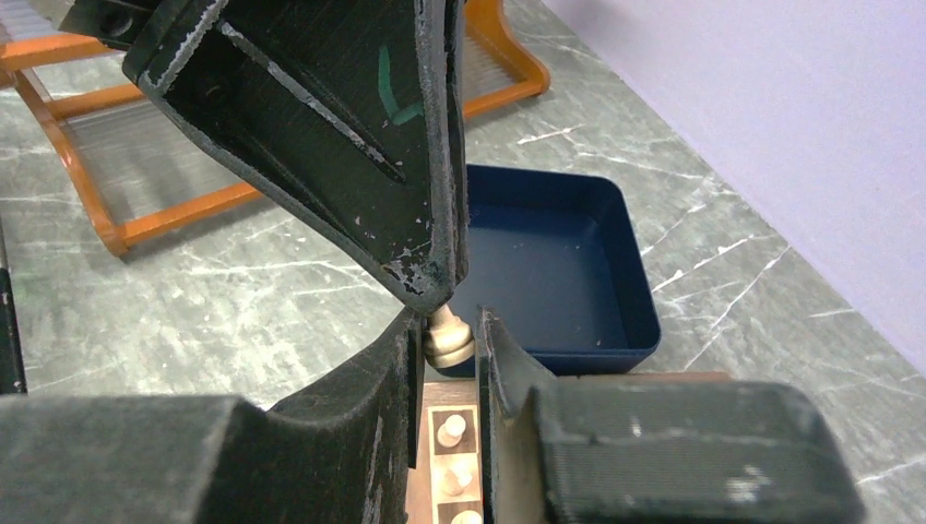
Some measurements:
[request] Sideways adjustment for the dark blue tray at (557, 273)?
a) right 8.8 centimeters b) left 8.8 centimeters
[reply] a)
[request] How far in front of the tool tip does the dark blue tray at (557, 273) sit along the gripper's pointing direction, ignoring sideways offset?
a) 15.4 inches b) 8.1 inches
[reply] b)
